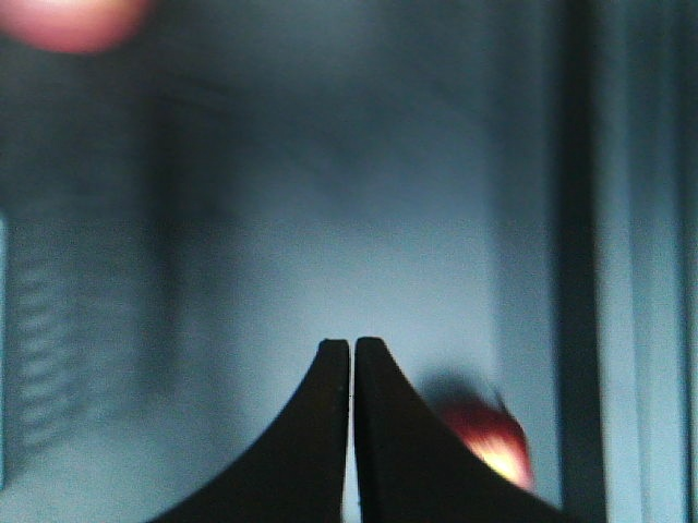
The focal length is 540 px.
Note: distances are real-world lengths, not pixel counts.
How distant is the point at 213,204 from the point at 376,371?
331mm

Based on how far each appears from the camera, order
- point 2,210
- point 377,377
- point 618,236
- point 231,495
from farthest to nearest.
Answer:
point 2,210 > point 618,236 > point 377,377 > point 231,495

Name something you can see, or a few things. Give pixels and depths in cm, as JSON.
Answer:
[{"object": "blurred red apple", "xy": [491, 441], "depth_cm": 33.7}]

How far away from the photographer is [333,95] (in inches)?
16.43

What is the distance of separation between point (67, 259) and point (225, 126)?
0.155 metres

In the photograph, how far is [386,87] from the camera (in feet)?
1.374

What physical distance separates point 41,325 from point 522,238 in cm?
37.0

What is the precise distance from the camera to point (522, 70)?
0.423 metres

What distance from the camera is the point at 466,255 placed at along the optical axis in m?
0.418

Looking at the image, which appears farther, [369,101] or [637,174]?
[369,101]

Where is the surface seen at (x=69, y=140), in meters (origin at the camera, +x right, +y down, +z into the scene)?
(-0.211, -0.077, 0.409)

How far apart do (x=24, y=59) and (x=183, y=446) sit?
0.316 meters

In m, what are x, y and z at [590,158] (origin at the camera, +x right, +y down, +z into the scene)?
(0.163, -0.057, 0.367)

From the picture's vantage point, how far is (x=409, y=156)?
418mm

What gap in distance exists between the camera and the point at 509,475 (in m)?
0.334

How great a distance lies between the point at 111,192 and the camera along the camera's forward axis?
410 millimetres

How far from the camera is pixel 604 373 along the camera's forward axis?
352mm

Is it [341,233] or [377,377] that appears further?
[341,233]
